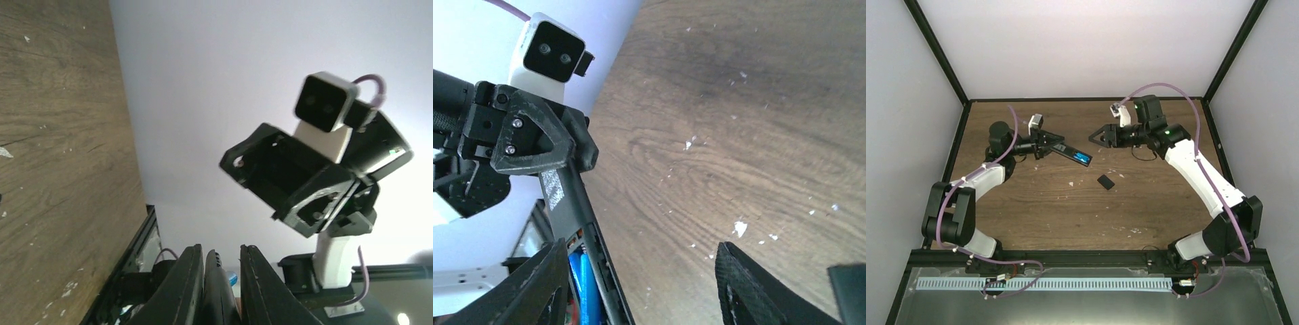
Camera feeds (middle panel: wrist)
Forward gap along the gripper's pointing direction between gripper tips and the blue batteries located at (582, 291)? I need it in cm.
3 centimetres

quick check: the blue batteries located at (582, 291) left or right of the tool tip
left

